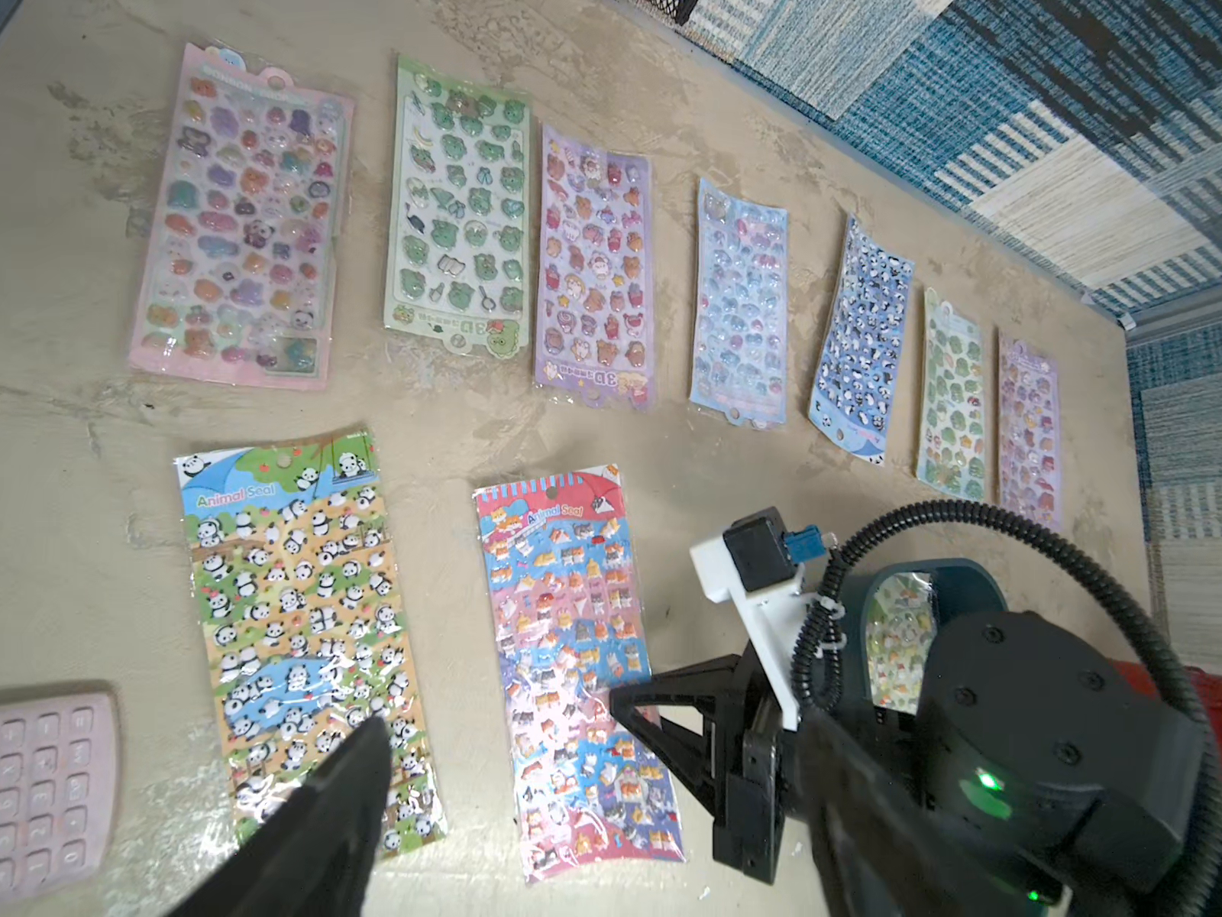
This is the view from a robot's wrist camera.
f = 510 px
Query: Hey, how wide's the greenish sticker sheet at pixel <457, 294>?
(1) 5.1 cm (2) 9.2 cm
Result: 2
